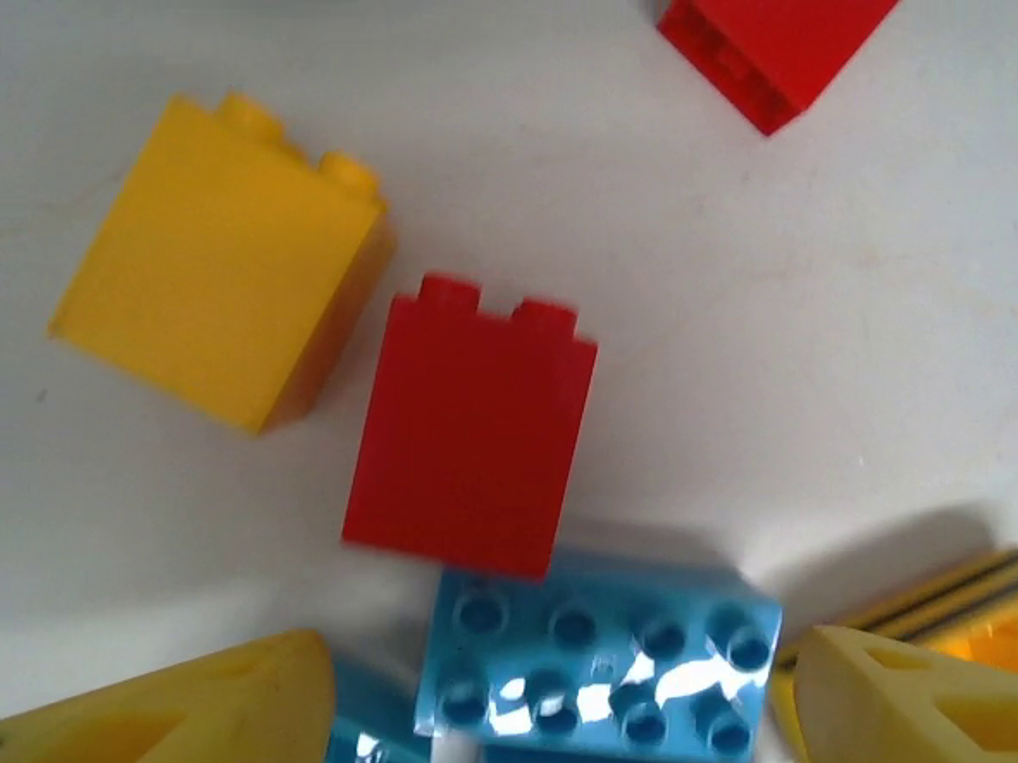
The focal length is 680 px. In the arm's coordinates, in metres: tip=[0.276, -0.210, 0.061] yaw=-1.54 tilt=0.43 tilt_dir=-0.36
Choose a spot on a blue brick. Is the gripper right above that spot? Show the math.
Blue brick: pixel (595, 655)
Going straight down, the gripper lands at: (539, 609)
Gap right in the picture ≈ 0.010 m
Gap up in the picture ≈ -0.009 m
Picture right, in the arm's axes = (cos(yaw), sin(yaw)) = (cos(-1.54), sin(-1.54)) = (0.031, -1.000)
Picture up, in the arm's axes = (-sin(yaw), cos(yaw)) = (1.000, 0.031)
Move = gap right × picture right + gap up × picture up = 0.010 × (0.031, -1.000) + (-0.009) × (1.000, 0.031) = (-0.009, -0.010) m
New position = tip + move = (0.276, -0.210) + (-0.009, -0.010) = (0.267, -0.220) m
Length of the move = √((-0.009)² + (-0.010)²) = 0.013 m
Lined up (within 0.02 m)? 0.013 < 0.02, so yes
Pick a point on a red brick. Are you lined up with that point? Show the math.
Red brick: pixel (469, 433)
Going straight down, the gripper lands at: (539, 609)
Gap right in the picture ≈ -0.012 m
Gap up in the picture ≈ 0.031 m
Picture right, in the arm's axes = (cos(yaw), sin(yaw)) = (cos(-1.54), sin(-1.54)) = (0.031, -1.000)
Picture up, in the arm's axes = (-sin(yaw), cos(yaw)) = (1.000, 0.031)
Move = gap right × picture right + gap up × picture up = -0.012 × (0.031, -1.000) + 0.031 × (1.000, 0.031) = (0.031, 0.013) m
New position = tip + move = (0.276, -0.210) + (0.031, 0.013) = (0.307, -0.197) m
Length of the move = √(0.031² + 0.013²) = 0.034 m
Lined up (within 0.02 m)? 0.034 ≥ 0.02, so no
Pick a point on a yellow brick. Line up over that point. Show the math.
Yellow brick: pixel (216, 259)
Going straight down, the gripper lands at: (539, 609)
Gap right in the picture ≈ -0.047 m
Gap up in the picture ≈ 0.057 m
Picture right, in the arm's axes = (cos(yaw), sin(yaw)) = (cos(-1.54), sin(-1.54)) = (0.031, -1.000)
Picture up, in the arm's axes = (-sin(yaw), cos(yaw)) = (1.000, 0.031)
Move = gap right × picture right + gap up × picture up = -0.047 × (0.031, -1.000) + 0.057 × (1.000, 0.031) = (0.056, 0.049) m
New position = tip + move = (0.276, -0.210) + (0.056, 0.049) = (0.332, -0.161) m
Length of the move = √(0.056² + 0.049²) = 0.074 m
Already lined up (within 0.02 m)? 0.074 ≥ 0.02, so no
